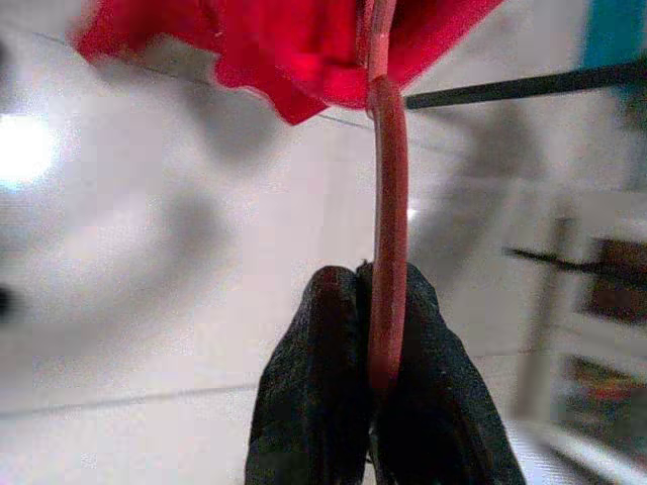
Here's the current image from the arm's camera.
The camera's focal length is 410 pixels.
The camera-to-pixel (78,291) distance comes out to 24 in.
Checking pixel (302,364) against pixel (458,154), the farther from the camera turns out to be pixel (458,154).
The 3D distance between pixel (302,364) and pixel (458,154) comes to 37 in.
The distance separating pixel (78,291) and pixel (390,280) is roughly 26 in.
